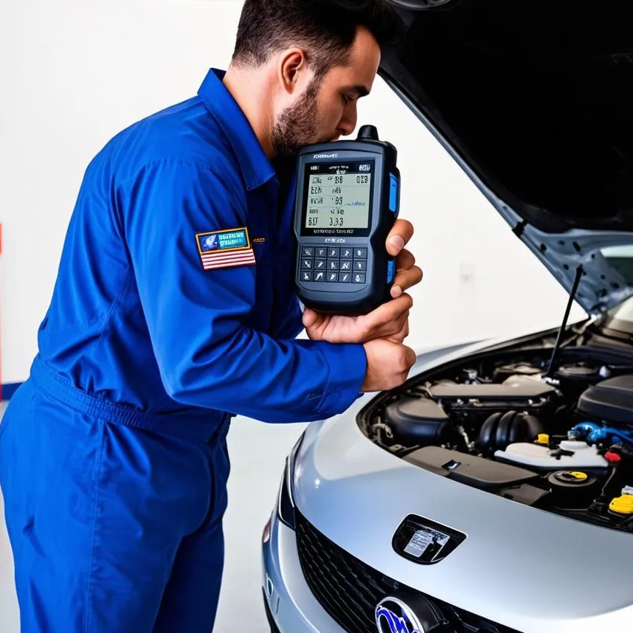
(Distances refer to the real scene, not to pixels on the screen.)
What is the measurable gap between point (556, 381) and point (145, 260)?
1.31 m

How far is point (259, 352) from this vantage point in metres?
1.09

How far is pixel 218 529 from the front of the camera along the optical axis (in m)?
1.49

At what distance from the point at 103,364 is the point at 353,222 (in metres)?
0.44

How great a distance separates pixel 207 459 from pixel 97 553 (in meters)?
0.23

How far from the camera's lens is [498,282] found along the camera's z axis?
5.59m

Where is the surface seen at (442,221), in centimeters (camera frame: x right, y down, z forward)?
(83, -63, 530)

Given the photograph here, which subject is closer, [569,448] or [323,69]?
[323,69]

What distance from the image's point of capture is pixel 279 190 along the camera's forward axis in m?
1.36

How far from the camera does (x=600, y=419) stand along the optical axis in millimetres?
1824

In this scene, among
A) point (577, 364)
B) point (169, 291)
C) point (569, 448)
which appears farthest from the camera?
point (577, 364)

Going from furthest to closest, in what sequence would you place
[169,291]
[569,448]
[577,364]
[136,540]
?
[577,364] > [569,448] > [136,540] > [169,291]

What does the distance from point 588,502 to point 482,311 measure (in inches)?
164

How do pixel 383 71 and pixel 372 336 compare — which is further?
pixel 383 71

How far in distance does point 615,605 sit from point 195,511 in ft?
2.19

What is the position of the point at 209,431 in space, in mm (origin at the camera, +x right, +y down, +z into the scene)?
(-182, 197, 1386)

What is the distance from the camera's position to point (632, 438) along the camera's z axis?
1.72 m

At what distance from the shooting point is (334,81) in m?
1.16

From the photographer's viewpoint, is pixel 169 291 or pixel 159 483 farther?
pixel 159 483

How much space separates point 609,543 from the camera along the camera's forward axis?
4.05 ft

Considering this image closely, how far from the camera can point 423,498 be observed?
1.43 m

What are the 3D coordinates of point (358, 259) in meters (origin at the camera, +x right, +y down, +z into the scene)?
(0.06, -0.08, 1.19)

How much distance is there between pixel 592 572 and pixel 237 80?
0.91m
